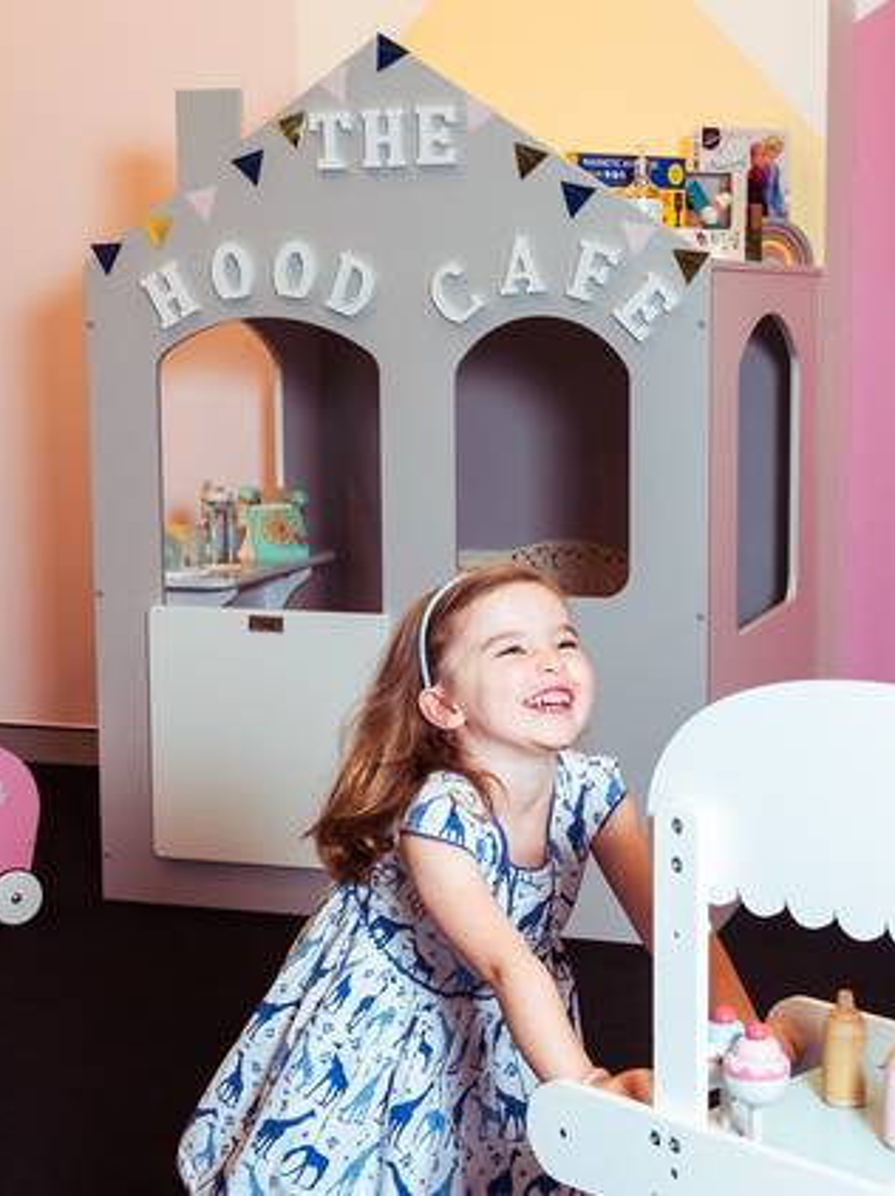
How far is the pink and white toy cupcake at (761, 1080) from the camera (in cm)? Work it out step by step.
Edge pixels: (782, 1042), (732, 1128)
True size ≈ 8.2 cm
Size in the image = √((782 − 732)² + (1128 − 1042)²) = 99 px
Focal length ≈ 1960 px
Depth = focal length × true size ÷ size in the image = 1960 × 8.2 ÷ 99 = 162.3 cm
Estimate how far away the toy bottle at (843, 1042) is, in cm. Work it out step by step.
Edge pixels: (844, 988), (842, 1108)
True size ≈ 10.8 cm
Size in the image = √((844 − 842)² + (1108 − 988)²) = 120 px
Depth = focal length × true size ÷ size in the image = 1960 × 10.8 ÷ 120 = 176.4 cm
